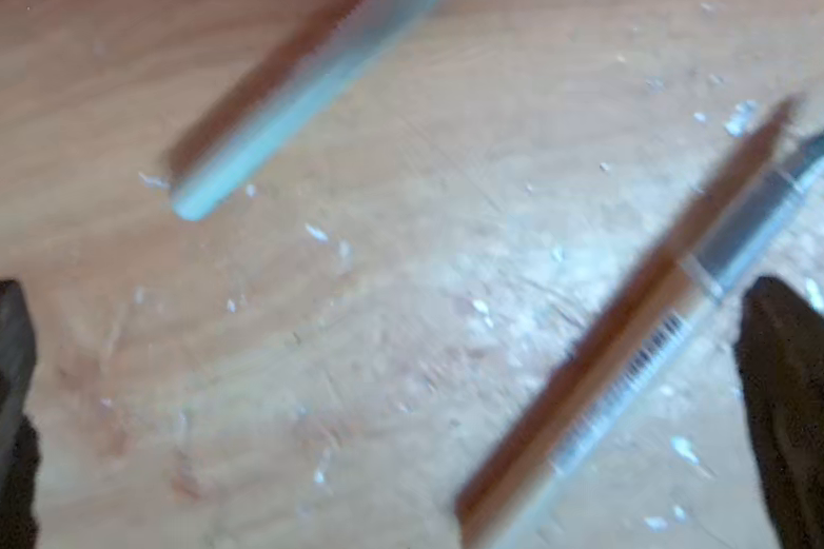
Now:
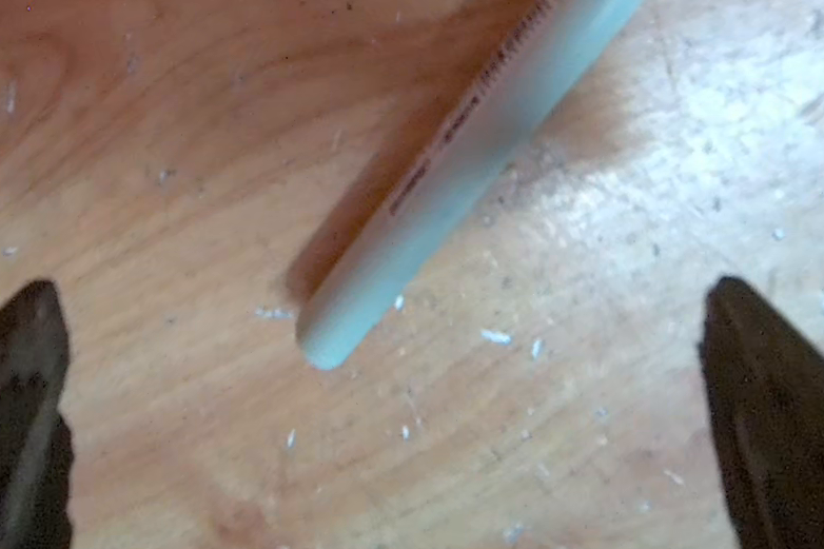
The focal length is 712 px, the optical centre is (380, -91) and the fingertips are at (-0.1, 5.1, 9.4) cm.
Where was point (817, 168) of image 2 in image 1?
[560, 142]
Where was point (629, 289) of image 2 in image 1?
[419, 212]
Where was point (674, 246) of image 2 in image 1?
[455, 183]
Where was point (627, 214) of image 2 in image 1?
[425, 151]
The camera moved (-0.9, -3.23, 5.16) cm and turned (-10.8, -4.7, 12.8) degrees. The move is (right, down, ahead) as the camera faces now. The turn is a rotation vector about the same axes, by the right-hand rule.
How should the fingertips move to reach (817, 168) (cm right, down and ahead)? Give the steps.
Same point in image 1: (560, 142)
Lens distortion: small
With the camera's turn undone = (560, 142) rotated by (10.8, 4.7, -12.8) degrees = (648, -45)
Shift in y = -45 - 168 = -213 px
Pixels from centre = -45 - (-91) = 46 px
Depth = (focal length * move down - pixels from centre * move ahead) / shift = (712 * (-3.23) - 46 * 5.16) / (-213) = (-2299.76 - 237.36) / (-213) = -2537.12 / (-213) = 11.9 cm
Right of the camera ~ 7.3 cm
Down from the camera ~ 4.1 cm
From the fingertips = (right, down, depth) - fingertips = (7.3, 4.1, 11.9) - (-0.1, 5.1, 9.4) = (7.4, -1.0, 2.5) cm
Between the fingers? no
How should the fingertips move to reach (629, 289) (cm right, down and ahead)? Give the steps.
Same point in image 1: (419, 212)
Lens distortion: small
With the camera's turn undone = (419, 212) rotated by (10.8, 4.7, -12.8) degrees = (523, 46)
Shift in y = 46 - 289 = -243 px
Pixels from centre = 46 - (-91) = 137 px
Depth = (focal length * move down - pixels from centre * move ahead) / shift = (712 * (-3.23) - 137 * 5.16) / (-243) = (-2299.76 - 706.92) / (-243) = -3006.68 / (-243) = 12.4 cm
Right of the camera ~ 4.3 cm
Down from the camera ~ 6.2 cm
From the fingertips = (right, down, depth) - fingertips = (4.3, 6.2, 12.4) - (-0.1, 5.1, 9.4) = (4.4, 1.1, 3.0) cm
Between the fingers? no
